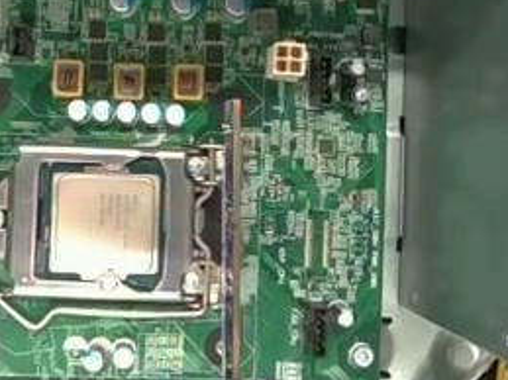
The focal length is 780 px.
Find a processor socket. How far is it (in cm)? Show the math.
Location: (104, 222)
Opposite edges: (9, 220), (201, 229)
Size in the image = sqrt((201 - 9)^2 + (229 - 220)^2) = 192 px
Real size ≈ 5.8 cm
Distance = focal length * real size / size in the image = 780 * 5.8 / 192 = 23.6 cm
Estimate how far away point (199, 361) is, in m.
0.241
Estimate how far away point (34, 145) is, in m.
0.237
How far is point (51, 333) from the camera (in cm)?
23.8
